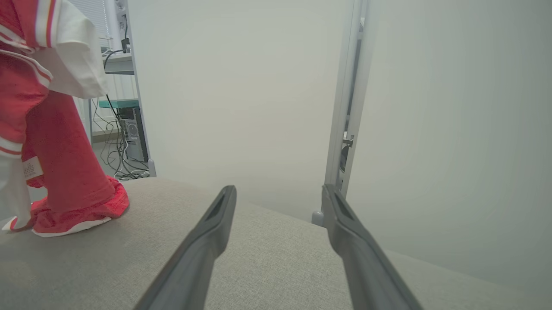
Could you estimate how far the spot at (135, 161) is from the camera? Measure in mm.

Around 1604 mm.

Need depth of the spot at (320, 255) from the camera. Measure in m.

0.324 m, roughly.

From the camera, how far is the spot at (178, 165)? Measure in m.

The spot at (178, 165) sits about 1.011 m away.

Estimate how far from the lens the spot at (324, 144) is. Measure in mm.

Roughly 622 mm.

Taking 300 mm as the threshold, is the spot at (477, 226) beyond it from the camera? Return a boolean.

true

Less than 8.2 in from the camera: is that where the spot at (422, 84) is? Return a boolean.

false

